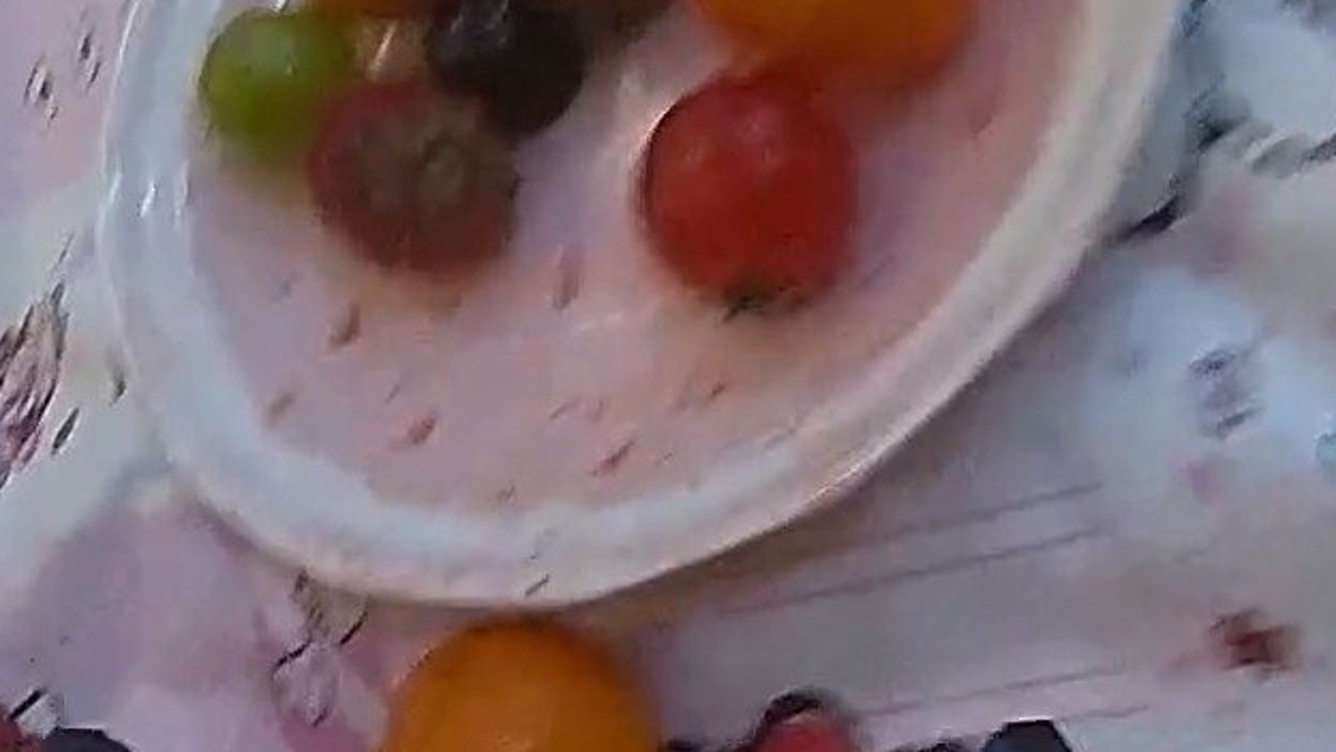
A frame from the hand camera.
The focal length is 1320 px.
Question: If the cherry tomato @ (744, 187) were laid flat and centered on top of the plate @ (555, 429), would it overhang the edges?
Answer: no

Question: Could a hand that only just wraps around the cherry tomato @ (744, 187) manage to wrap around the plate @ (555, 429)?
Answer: no

